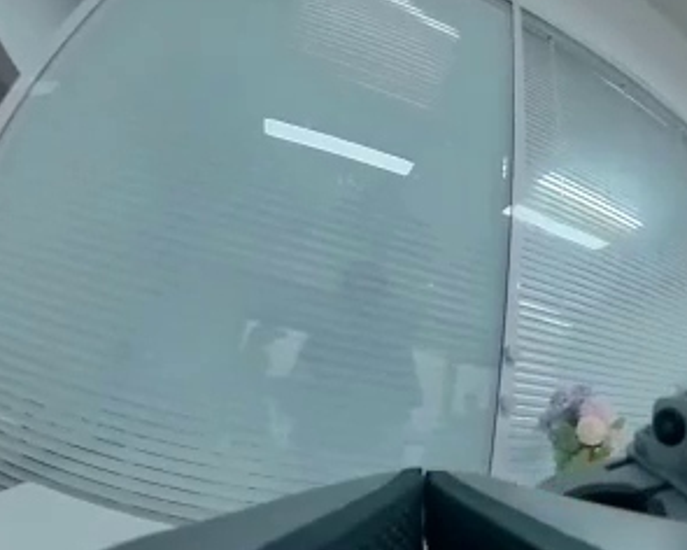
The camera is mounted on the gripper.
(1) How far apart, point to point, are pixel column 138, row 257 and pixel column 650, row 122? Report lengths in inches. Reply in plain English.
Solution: The distance from pixel column 138, row 257 to pixel column 650, row 122 is 67.1 in.
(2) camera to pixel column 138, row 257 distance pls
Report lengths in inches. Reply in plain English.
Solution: In this image, the depth of pixel column 138, row 257 is roughly 23.5 in.
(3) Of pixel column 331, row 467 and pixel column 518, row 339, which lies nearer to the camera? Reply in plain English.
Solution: Between pixel column 331, row 467 and pixel column 518, row 339, the one more in the foreground is pixel column 331, row 467.
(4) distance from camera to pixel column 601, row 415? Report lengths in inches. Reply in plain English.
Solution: Judging by eye, pixel column 601, row 415 is 16.8 in from the camera.
